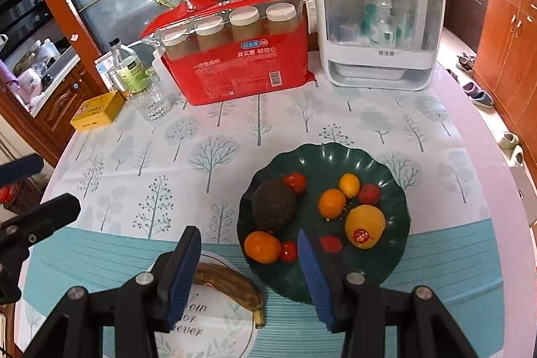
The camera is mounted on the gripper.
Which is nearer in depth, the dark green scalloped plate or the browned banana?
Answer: the browned banana
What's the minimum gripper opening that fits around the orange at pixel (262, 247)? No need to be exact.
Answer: 46 millimetres
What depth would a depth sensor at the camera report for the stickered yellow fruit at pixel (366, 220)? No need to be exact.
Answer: 266 millimetres
